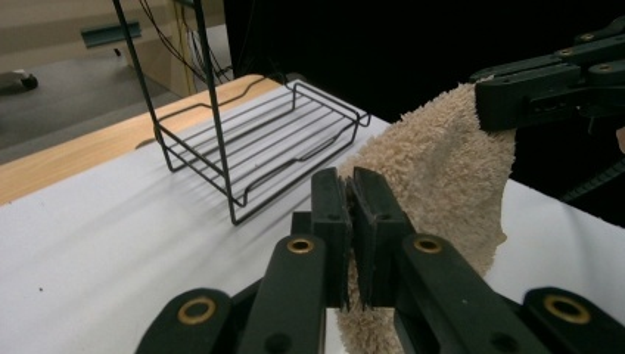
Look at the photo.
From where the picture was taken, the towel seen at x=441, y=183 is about 15cm away.
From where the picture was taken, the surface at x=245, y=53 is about 139cm away.
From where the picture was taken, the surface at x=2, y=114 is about 139cm away.
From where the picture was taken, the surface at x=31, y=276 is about 25cm away.
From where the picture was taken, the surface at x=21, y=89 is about 155cm away.
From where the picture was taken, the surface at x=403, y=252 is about 7cm away.
